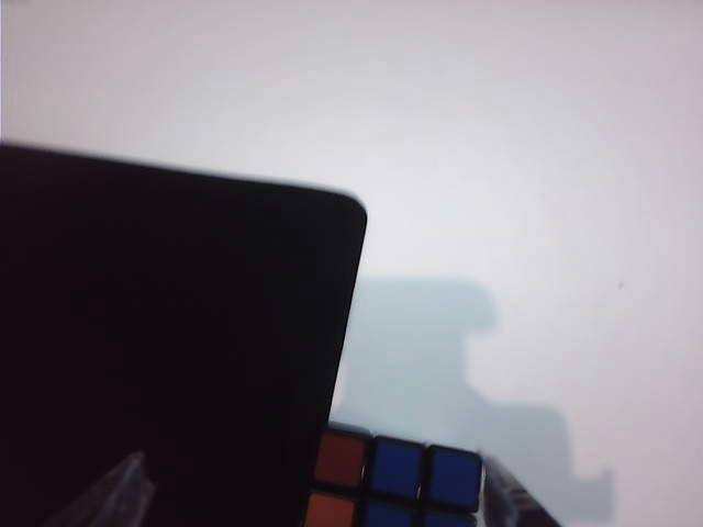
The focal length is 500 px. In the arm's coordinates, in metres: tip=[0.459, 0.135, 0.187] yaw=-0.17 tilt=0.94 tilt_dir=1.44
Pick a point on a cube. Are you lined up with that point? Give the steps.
Cube: pixel (394, 478)
Going straight down, the gripper lands at: (343, 462)
Gap right in the picture: about 0.018 m
Gap up in the picture: about -0.005 m
Picture right, in the arm's axes = (cos(yaw), sin(yaw)) = (cos(-0.17), sin(-0.17)) = (0.986, -0.169)
Picture up, in the arm's axes = (-sin(yaw), cos(yaw)) = (0.169, 0.986)
Move = gap right * picture right + gap up * picture up = 0.018 * (0.986, -0.169) + (-0.005) * (0.169, 0.986) = (0.017, -0.008) m
Target = tip + move = (0.459, 0.135) + (0.017, -0.008) = (0.476, 0.127) m
Distance to move = sqrt(0.017^2 + (-0.008)^2) = 0.019 m
Lined up (within 0.02 m)? 0.019 < 0.02, so yes
